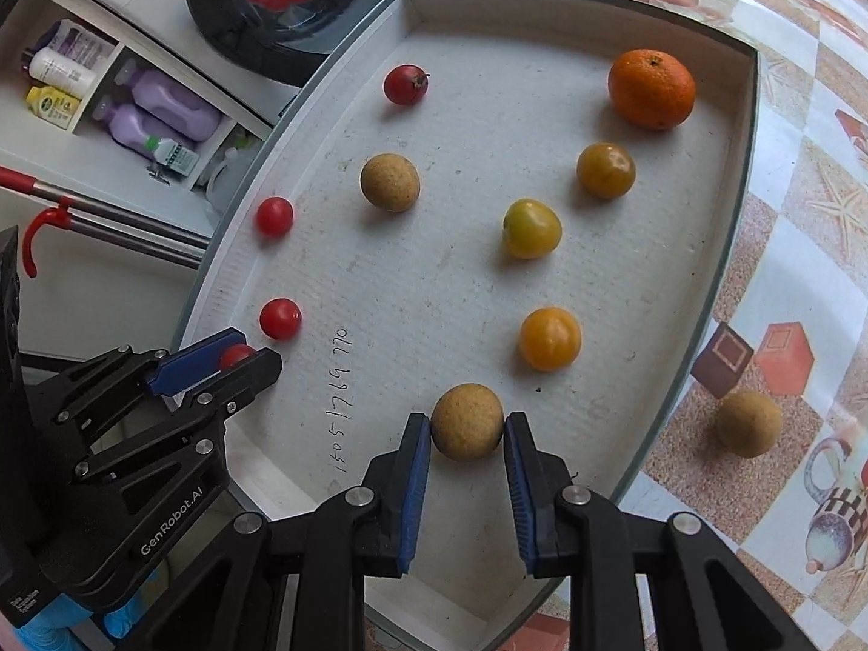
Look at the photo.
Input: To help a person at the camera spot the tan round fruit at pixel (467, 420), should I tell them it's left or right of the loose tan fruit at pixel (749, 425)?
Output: Left
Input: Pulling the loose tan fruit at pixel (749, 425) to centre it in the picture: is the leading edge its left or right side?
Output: Left
